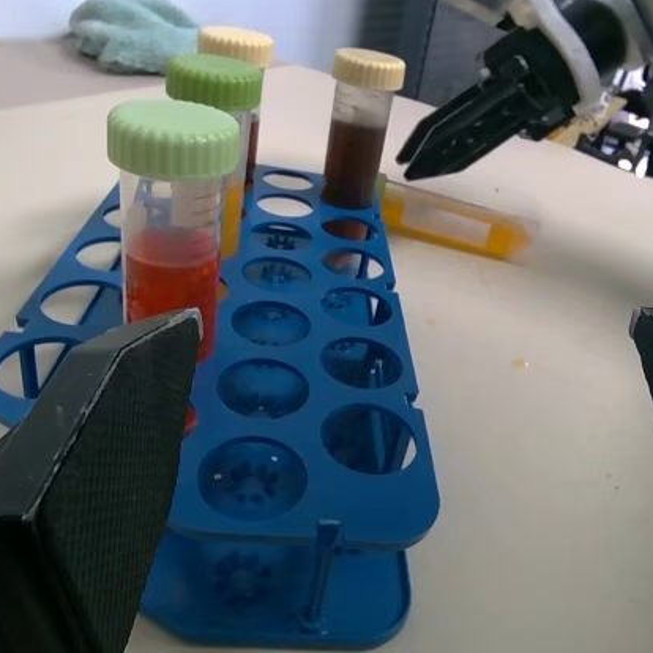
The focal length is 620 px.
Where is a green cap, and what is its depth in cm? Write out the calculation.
Location: (161, 139)
Edge pixels: (108, 139), (238, 139)
Size in pixels = 238 - 108 = 130 px
Real size: about 3.3 cm
Distance from the camera = focal length * real size / size in pixels = 620 * 3.3 / 130 = 15.7 cm
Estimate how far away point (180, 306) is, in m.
0.180
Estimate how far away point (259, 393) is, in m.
0.194
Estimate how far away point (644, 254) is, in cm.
45.1
